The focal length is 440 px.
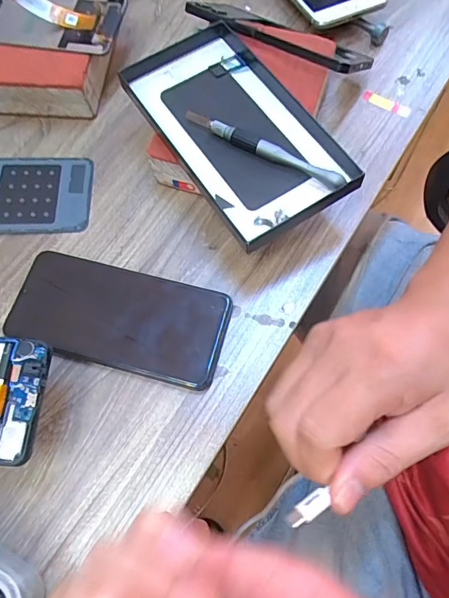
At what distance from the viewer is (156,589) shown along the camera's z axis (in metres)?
0.16

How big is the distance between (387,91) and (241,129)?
0.17 metres

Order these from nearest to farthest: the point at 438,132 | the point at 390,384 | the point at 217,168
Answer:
the point at 390,384
the point at 217,168
the point at 438,132

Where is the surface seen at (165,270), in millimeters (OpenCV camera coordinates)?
(-47, -23, 350)

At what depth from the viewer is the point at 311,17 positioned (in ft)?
1.37

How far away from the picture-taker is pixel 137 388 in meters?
0.32

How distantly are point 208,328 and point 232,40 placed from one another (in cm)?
25.2

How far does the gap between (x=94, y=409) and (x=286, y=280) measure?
17.3cm

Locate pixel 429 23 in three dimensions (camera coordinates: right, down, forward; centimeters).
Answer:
(20.2, -27.2, 43.0)

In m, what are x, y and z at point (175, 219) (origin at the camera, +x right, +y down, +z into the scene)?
(-0.041, -0.067, 0.368)

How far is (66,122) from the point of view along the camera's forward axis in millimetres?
410

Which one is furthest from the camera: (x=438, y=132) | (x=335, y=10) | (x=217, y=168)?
(x=438, y=132)

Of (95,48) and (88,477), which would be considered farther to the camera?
(95,48)

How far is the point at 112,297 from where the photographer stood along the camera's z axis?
332 millimetres

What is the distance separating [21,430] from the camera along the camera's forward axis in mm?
256

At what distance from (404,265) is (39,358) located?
39.7 cm

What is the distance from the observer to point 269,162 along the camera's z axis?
32.8 centimetres

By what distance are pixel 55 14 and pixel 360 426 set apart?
430 mm

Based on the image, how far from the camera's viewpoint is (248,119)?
13.29 inches

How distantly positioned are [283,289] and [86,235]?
0.555 ft

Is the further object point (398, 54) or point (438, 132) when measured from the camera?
point (438, 132)

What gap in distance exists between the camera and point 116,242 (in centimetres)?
36.1

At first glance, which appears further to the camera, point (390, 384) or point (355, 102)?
point (355, 102)
